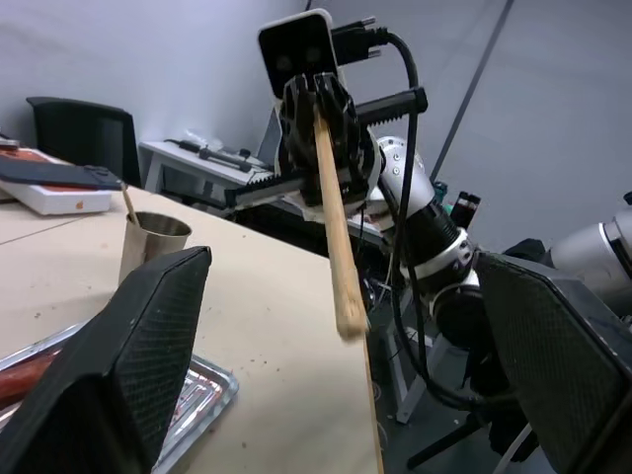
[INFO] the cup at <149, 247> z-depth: 38.3 centimeters
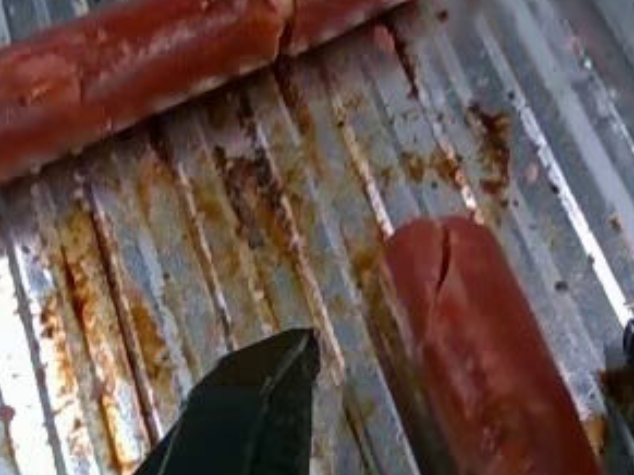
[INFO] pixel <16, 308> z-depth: 13.8 centimeters
